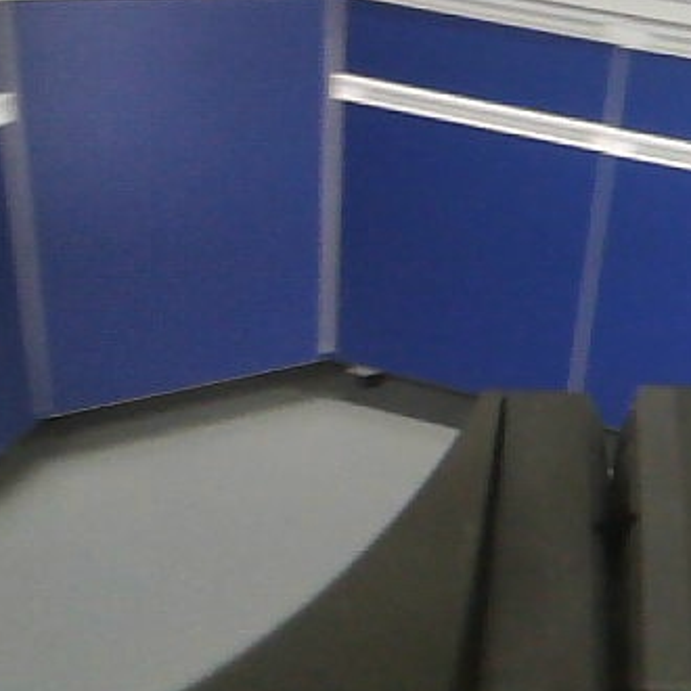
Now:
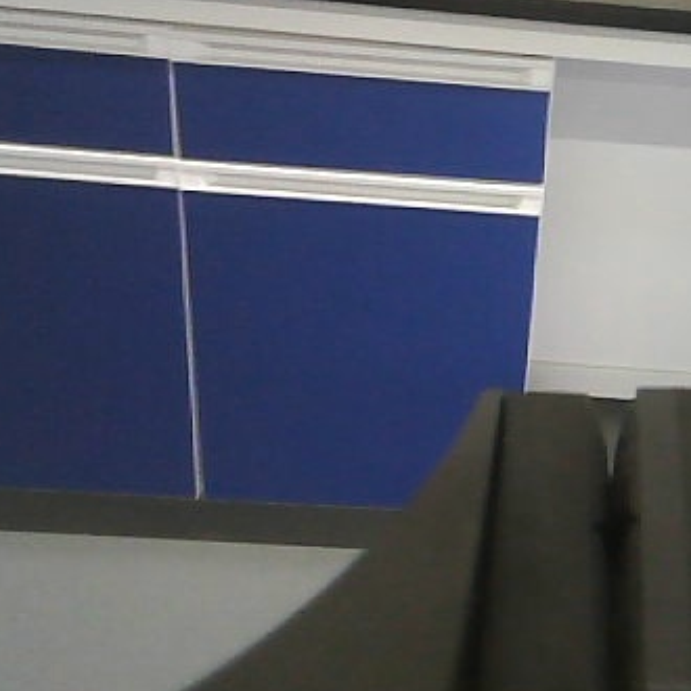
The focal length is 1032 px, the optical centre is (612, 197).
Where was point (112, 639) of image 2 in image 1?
hidden
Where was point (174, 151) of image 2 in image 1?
[610, 122]
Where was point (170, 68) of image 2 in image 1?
[616, 52]
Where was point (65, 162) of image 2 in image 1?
[525, 121]
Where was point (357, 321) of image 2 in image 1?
out of view
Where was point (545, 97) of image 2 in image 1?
out of view
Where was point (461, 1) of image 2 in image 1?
out of view
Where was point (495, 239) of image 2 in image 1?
out of view
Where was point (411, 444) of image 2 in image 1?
out of view
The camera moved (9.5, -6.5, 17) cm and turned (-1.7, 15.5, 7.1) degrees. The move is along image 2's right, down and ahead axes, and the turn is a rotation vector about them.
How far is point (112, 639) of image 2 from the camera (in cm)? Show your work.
Match in image 1: hidden, so can't triangulate
Depth ≈ 120.3 cm
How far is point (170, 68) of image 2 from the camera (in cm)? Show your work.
Match in image 1: (616, 52)
Lens distortion: small
Without the rotation = (616, 52) rotated by (1.7, -15.5, -7.1) degrees = (309, 33)
Disparity in x = 309 - 170 = 139 px
Pixels from centre = 309 - 612 = -303 px
Depth = (focal length · move right - pixels from centre · move ahead) / disparity = (1032 · 9.5 - (-303) · 17) / 139 = (9804 - (-5151)) / 139 = 14955 / 139 = 107.6 cm
